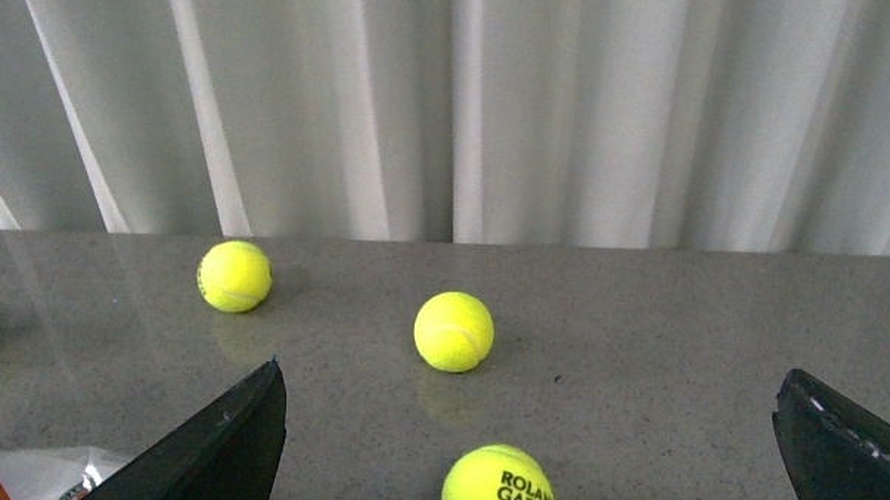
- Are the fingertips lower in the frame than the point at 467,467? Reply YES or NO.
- NO.
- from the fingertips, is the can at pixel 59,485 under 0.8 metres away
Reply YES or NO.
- YES.
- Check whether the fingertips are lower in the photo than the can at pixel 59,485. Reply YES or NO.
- NO.
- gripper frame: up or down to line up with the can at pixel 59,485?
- Down.
